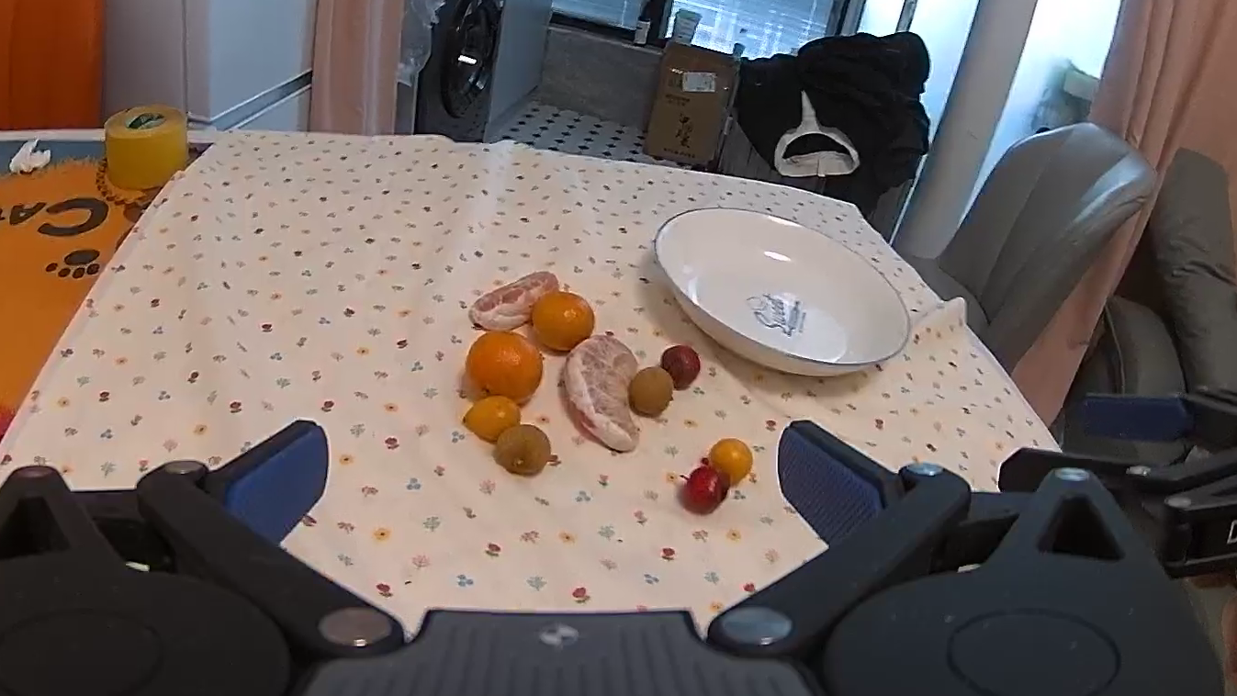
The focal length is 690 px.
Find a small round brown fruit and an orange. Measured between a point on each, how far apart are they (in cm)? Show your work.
Small round brown fruit: pixel (524, 448), depth ≈ 33.5 cm
Orange: pixel (504, 362), depth ≈ 36.7 cm
Offset across the image ≈ 4.1 cm
Depth offset = 36.7 - 33.5 = 3.2 cm
Total distance = √(offset across the image² + depth offset²) = √(4.1² + 3.2²) = 5.2 cm
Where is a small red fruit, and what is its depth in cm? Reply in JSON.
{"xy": [682, 365], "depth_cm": 41.6}
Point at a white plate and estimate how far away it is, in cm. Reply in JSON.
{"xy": [770, 286], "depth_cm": 53.9}
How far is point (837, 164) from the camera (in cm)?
131.6
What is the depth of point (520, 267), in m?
0.51
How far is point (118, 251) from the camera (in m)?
0.42
